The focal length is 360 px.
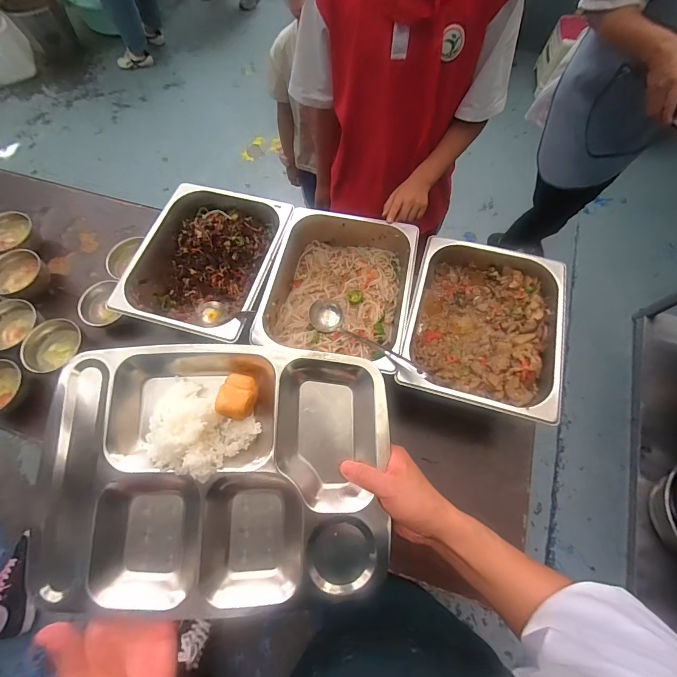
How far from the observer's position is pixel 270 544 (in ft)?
1.25

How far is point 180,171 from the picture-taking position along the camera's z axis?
2.00 metres

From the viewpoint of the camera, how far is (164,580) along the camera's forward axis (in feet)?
1.19

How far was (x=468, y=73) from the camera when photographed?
66.4 cm

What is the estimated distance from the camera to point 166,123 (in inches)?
84.81

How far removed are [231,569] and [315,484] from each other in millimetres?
120

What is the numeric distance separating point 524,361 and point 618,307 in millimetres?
1339

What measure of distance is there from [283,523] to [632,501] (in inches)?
56.95

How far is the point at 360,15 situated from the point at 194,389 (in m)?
0.66

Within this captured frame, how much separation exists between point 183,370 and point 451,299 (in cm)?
52.1

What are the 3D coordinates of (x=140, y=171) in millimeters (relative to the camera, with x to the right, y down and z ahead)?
(-1108, -934, 2004)

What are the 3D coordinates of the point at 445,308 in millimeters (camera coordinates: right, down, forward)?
(213, -60, 714)

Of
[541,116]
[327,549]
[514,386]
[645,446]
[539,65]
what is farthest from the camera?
[539,65]

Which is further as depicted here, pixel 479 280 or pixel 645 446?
pixel 645 446

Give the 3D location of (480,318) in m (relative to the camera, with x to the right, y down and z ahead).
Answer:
(0.278, -0.039, 0.700)

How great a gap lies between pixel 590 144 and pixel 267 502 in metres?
1.21

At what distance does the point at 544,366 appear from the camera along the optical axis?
626mm

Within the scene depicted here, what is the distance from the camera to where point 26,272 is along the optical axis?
821 mm

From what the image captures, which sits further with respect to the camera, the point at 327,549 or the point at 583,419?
the point at 583,419

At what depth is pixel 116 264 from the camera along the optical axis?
826 mm

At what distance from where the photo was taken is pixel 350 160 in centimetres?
83.1

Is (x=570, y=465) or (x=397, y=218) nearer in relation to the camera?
(x=397, y=218)

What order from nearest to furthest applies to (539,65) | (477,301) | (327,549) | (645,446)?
(327,549) → (477,301) → (645,446) → (539,65)
